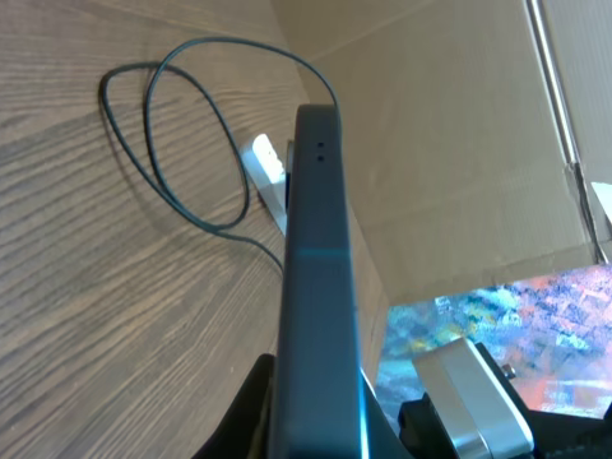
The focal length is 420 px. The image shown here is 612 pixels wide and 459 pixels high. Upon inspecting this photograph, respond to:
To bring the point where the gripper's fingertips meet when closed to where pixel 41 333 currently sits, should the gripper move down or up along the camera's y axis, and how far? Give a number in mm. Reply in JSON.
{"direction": "down", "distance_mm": 28}

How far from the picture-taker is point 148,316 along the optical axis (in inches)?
12.50

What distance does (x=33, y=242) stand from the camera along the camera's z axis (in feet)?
0.819

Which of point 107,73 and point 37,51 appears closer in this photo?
point 37,51

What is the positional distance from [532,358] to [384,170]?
1.817ft

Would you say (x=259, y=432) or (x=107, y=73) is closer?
(x=259, y=432)

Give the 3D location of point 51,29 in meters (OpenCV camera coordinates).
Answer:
(-0.196, -0.154, 0.310)

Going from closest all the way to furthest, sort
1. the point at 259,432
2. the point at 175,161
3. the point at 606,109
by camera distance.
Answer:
the point at 259,432 → the point at 175,161 → the point at 606,109

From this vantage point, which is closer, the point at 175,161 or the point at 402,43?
the point at 175,161

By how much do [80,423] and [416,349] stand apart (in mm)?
909

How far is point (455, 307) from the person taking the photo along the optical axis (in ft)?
3.211

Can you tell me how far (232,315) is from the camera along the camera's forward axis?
418 millimetres

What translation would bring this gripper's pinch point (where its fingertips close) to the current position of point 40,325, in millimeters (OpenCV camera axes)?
(-154, 24, 145)

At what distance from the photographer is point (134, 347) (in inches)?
11.67

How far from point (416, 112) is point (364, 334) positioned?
1.517ft

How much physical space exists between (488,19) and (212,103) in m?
0.581

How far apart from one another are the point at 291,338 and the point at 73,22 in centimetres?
37.8

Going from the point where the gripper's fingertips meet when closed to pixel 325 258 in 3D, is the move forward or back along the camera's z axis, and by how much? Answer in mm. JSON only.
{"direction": "back", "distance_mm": 18}

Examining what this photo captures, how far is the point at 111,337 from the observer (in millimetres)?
282

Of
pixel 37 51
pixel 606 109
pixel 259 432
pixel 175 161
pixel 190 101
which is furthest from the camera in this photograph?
pixel 606 109

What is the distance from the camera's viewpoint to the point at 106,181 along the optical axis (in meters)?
0.317

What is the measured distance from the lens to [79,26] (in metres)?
0.338

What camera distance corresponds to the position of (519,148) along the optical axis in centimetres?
83.5

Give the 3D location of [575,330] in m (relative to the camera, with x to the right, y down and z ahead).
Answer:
(0.588, 0.222, 0.918)

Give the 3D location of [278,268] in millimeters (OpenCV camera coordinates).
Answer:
(-36, 51, 538)

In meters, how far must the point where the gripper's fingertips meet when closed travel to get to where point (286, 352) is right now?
0.034

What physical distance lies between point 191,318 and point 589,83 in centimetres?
81.4
